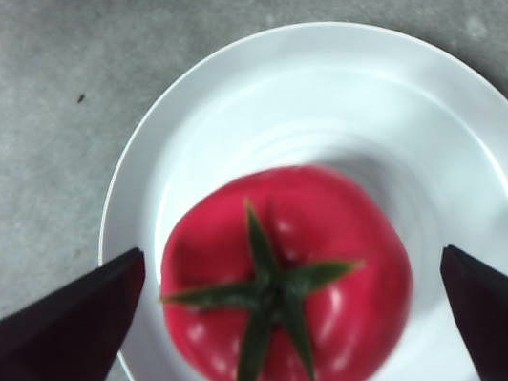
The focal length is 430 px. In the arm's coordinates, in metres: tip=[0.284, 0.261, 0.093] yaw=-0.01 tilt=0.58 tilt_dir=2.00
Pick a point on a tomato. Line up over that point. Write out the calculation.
Tomato: pixel (285, 276)
Spot straight below the gripper: (300, 259)
Offset right in the picture ≈ -0.004 m
Offset up in the picture ≈ -0.005 m
Picture right, in the arm's axes = (cos(yaw), sin(yaw)) = (cos(-0.01), sin(-0.01)) = (1.000, -0.010)
Picture up, in the arm's axes = (-sin(yaw), cos(yaw)) = (0.010, 1.000)
Move = offset right * picture right + offset up * picture up = -0.004 * (1.000, -0.010) + (-0.005) * (0.010, 1.000) = (-0.004, -0.005) m
New position = tip + move = (0.284, 0.261) + (-0.004, -0.005) = (0.280, 0.256) m
Length of the move = sqrt((-0.004)^2 + (-0.005)^2) = 0.006 m
Lined up already (within 0.02 m)? 0.006 < 0.02, so yes
